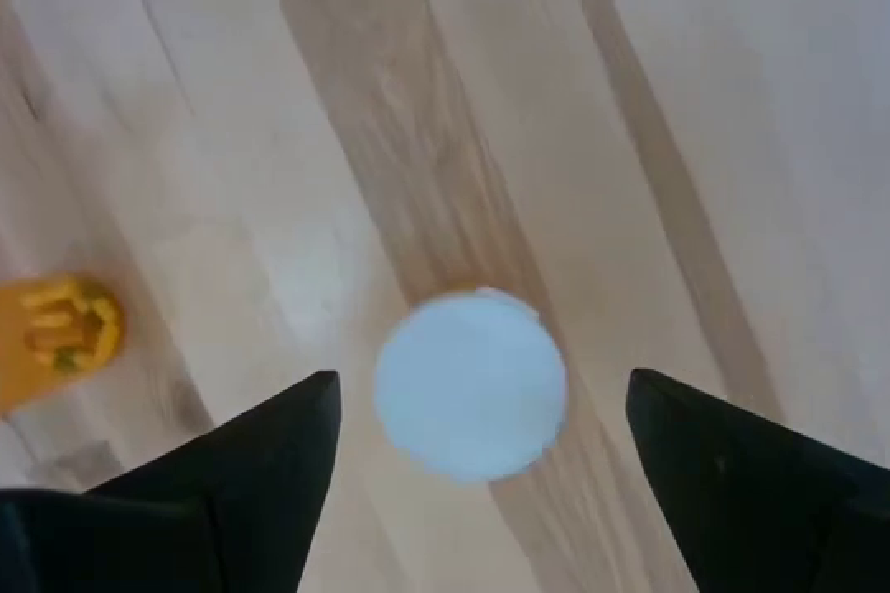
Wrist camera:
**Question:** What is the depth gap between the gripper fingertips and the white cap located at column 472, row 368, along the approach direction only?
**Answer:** 0.013 m

